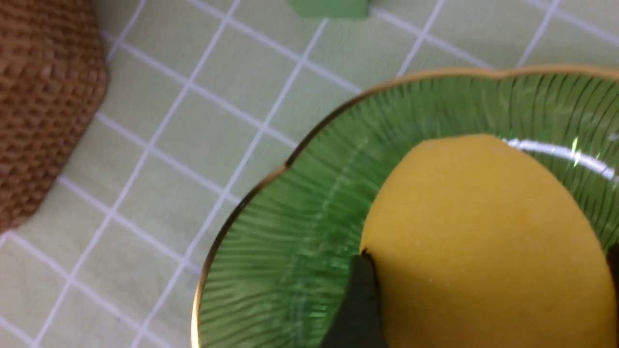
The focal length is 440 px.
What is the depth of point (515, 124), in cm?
18.6
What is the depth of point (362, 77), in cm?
23.8
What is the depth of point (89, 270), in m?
0.250
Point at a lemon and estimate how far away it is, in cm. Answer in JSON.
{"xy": [483, 241], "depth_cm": 9.6}
